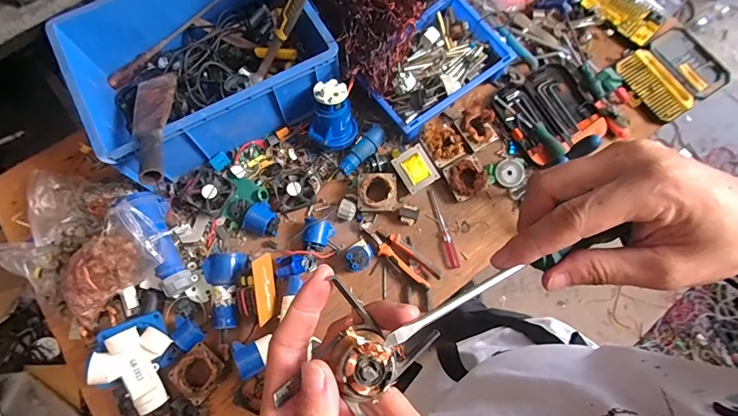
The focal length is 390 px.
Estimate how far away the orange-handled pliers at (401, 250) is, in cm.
81.6
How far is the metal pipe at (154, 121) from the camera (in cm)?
74.3
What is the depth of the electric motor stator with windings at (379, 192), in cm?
84.2
